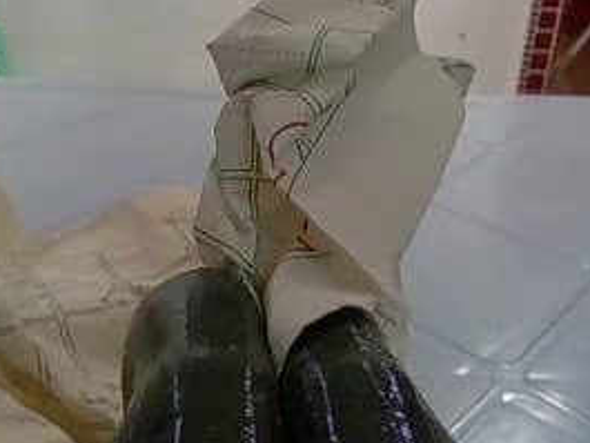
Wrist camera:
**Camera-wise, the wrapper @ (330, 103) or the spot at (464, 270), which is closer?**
wrapper @ (330, 103)

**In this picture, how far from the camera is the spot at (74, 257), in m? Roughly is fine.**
0.14

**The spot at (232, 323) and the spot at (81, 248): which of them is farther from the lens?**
spot at (81, 248)

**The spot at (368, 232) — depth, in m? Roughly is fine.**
0.10

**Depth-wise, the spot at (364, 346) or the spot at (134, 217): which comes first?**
spot at (364, 346)

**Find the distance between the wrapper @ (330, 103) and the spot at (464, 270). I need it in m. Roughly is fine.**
0.35

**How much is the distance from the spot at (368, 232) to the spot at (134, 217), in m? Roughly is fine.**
0.06

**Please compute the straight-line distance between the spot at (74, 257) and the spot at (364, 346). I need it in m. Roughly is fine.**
0.07

